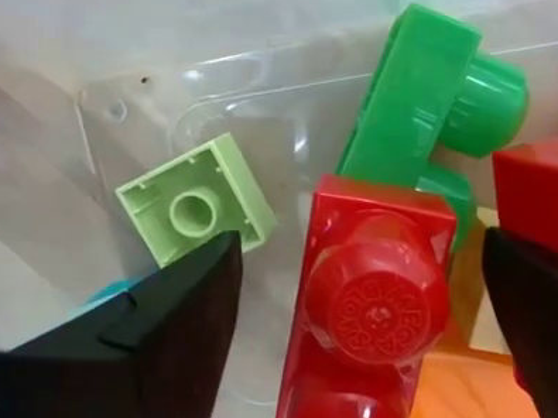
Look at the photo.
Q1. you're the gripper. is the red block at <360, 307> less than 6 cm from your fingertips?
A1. Yes.

